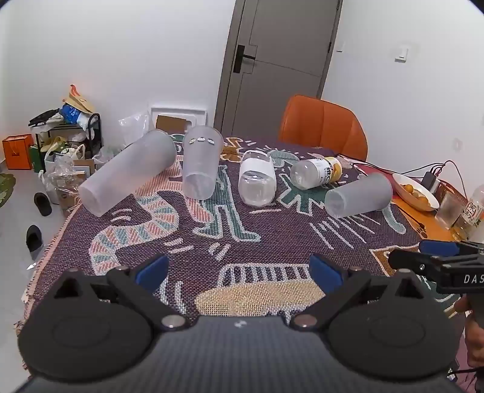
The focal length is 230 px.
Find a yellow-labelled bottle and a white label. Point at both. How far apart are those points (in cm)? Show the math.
Yellow-labelled bottle: pixel (318, 172), depth: about 44.3 cm
White label: pixel (258, 165), depth: about 38.2 cm
Offset across the image: about 12.9 cm
Depth offset = 44.3 - 38.2 = 6.1 cm
Straight-line distance = sqrt(offset across the image^2 + depth offset^2) = sqrt(12.9^2 + 6.1^2) = 14.3 cm
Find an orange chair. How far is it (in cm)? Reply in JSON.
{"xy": [324, 124], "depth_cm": 96.7}
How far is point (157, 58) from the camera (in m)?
1.40
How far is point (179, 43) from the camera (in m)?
1.36
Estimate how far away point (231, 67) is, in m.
1.54
